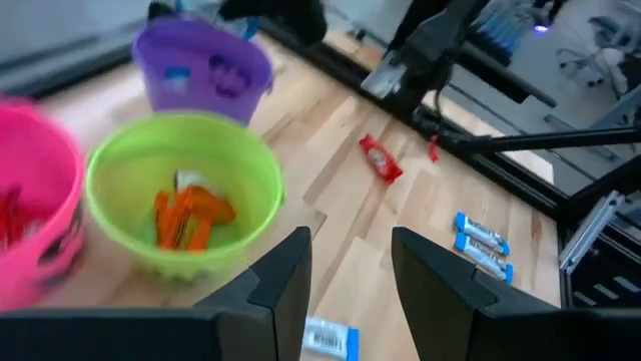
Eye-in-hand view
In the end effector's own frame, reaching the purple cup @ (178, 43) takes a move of 189 millimeters to the left, 82 millimeters up and 333 millimeters forward.
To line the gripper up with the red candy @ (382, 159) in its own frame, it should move 80 millimeters to the right and 83 millimeters down.
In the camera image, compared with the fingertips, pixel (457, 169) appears higher.
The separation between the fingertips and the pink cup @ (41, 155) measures 299 millimeters.
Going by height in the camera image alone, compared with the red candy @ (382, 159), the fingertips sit lower.
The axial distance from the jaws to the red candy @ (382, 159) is 393 millimeters.
